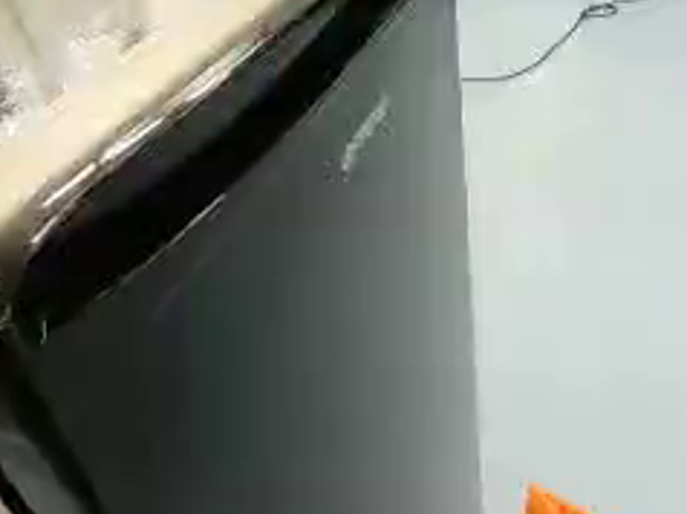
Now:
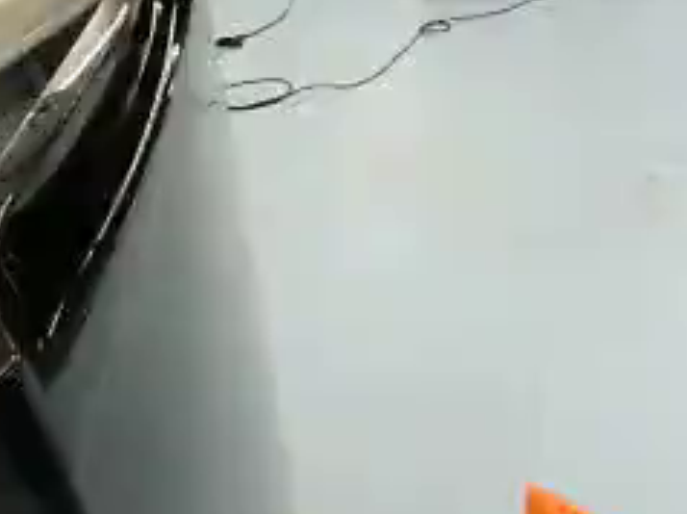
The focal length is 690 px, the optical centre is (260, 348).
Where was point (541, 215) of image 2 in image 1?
out of view
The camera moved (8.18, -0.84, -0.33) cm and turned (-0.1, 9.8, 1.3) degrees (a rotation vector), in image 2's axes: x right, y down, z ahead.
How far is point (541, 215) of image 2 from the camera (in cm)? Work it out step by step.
Same point in image 1: out of view, so can't triangulate
Estimated depth ≈ 159.0 cm
